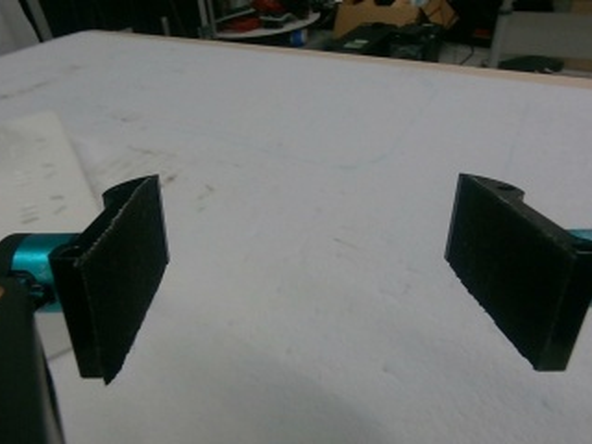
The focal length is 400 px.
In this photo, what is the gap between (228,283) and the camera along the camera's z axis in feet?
0.626

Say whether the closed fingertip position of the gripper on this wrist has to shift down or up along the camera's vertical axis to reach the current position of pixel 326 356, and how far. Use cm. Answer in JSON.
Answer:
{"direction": "down", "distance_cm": 4.6}

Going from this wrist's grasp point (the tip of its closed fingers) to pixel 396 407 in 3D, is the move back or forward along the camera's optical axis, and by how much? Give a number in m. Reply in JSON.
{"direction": "forward", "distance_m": 0.029}

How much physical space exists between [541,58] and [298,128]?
1.777 metres

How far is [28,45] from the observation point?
5.004 feet

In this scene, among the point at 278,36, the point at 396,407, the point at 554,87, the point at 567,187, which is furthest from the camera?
the point at 278,36

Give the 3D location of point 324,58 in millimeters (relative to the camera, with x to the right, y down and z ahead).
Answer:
(31, -181, 447)

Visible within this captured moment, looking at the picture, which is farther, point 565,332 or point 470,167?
point 470,167

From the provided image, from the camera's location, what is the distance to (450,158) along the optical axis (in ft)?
0.879

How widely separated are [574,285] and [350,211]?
160 mm

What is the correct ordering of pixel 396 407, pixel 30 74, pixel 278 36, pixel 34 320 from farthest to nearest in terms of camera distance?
pixel 278 36
pixel 30 74
pixel 396 407
pixel 34 320

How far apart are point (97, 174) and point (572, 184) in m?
0.303

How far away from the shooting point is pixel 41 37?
1590 mm

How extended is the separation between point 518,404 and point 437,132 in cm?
20.3

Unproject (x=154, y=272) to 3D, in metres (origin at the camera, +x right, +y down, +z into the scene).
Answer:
(-0.036, 0.013, 0.100)

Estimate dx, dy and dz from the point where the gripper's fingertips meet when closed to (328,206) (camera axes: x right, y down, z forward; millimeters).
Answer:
(16, -15, 122)

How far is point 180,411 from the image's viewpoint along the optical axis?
143 millimetres

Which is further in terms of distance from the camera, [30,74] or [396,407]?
[30,74]

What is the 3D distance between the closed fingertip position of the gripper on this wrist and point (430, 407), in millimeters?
78

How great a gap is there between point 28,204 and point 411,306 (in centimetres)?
19.5

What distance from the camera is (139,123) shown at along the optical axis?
341 mm

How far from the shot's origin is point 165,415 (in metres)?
0.142

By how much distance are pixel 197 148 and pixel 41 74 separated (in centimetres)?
31.9

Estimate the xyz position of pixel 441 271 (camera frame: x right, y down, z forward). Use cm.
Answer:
(6.7, 2.3, 19.1)

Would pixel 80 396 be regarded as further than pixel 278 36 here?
No

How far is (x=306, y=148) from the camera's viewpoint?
28.9 centimetres

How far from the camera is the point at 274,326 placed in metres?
0.171
